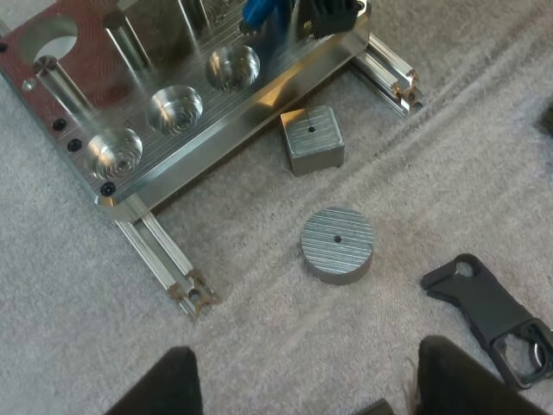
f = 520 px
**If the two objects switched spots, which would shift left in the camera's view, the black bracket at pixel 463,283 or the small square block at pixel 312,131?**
the black bracket

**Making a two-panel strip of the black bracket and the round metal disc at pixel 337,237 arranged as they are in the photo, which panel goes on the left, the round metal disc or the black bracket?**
the round metal disc

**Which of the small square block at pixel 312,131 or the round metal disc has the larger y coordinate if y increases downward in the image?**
the round metal disc

